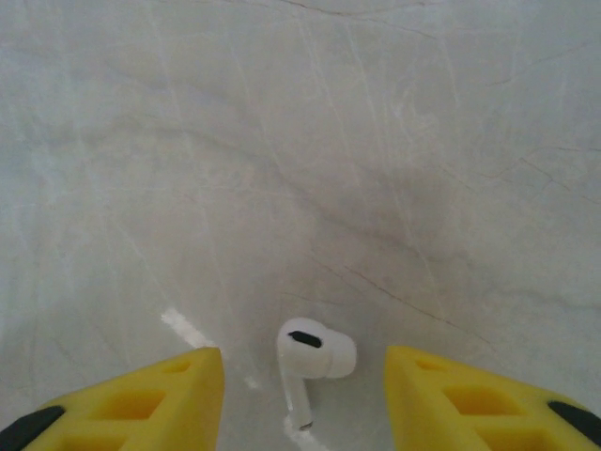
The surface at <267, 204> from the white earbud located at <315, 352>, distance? 0.044m
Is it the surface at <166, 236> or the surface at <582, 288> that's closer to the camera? the surface at <582, 288>
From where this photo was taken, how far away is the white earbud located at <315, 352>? 0.102m
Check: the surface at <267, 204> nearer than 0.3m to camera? yes
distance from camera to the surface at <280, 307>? 0.110m
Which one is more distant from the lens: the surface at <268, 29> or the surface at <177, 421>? the surface at <268, 29>
